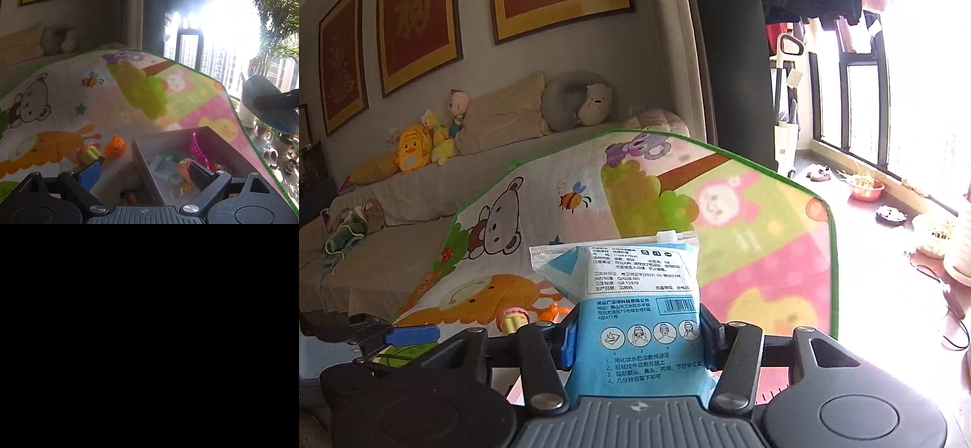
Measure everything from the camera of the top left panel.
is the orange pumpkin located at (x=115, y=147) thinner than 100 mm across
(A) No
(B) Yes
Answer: B
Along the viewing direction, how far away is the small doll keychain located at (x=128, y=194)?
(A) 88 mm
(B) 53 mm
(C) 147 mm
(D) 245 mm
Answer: D
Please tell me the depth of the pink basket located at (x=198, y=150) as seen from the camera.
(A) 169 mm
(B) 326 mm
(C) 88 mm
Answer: B
